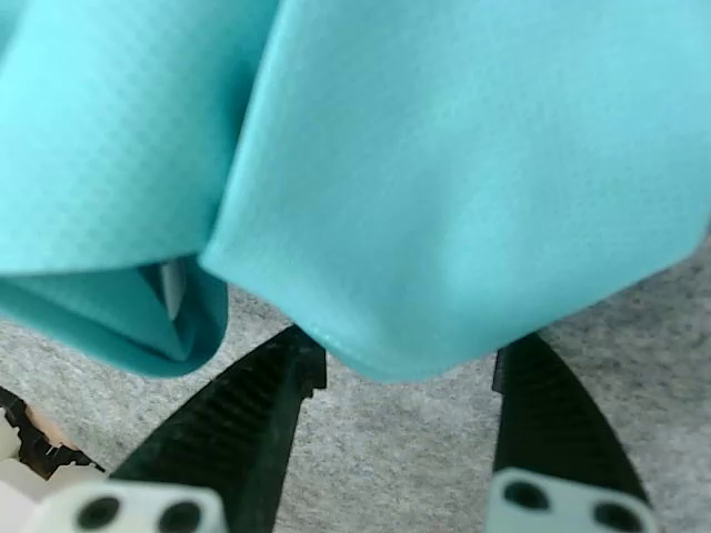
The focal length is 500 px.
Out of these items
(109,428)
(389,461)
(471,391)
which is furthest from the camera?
(109,428)

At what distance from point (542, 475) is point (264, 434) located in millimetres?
47

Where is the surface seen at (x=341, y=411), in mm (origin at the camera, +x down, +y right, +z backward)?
(49, -2, -162)

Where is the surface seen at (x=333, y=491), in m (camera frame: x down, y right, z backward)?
(0.088, -0.006, -0.193)

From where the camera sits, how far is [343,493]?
191 mm

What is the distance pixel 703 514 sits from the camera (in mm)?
132

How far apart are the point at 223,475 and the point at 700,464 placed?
11.5 cm

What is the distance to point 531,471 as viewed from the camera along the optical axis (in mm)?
79

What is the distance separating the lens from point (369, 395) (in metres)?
0.15

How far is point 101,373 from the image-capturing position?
0.624 ft

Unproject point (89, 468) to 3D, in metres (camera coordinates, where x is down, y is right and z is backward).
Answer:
(0.100, -0.124, -0.242)

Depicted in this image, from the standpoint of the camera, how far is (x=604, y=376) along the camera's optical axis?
0.12 m

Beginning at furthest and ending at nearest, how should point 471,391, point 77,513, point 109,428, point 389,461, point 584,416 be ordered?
1. point 109,428
2. point 389,461
3. point 471,391
4. point 584,416
5. point 77,513

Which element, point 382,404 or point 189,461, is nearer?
point 189,461

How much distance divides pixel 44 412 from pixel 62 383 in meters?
0.03

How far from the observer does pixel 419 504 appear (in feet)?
0.58

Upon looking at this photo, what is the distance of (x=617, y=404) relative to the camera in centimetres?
12.0

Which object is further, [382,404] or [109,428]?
[109,428]

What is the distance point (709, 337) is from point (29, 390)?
0.24 metres

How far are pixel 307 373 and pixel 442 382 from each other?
0.136ft

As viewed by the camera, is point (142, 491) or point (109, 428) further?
point (109, 428)

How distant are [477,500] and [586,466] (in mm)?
95

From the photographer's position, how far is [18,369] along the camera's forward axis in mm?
209
